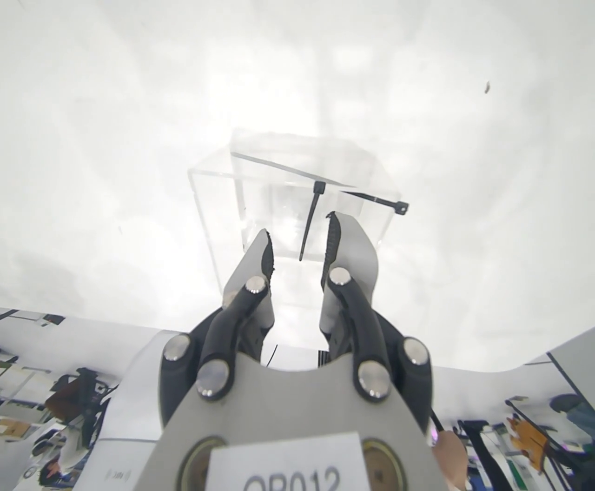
### depth of the surface at (x=126, y=390) relative to the surface at (x=267, y=211), how much more
25.0 cm

### Roughly how far is the surface at (x=514, y=433) from the surface at (x=96, y=27) in the actual scene?
396.0 cm

### Please compare the surface at (x=96, y=27) and the surface at (x=74, y=300) and say which is nearer to the camera.
the surface at (x=96, y=27)

### If you measured from the camera, how much farther would the surface at (x=89, y=269) be than the surface at (x=303, y=215)?
7.3 cm

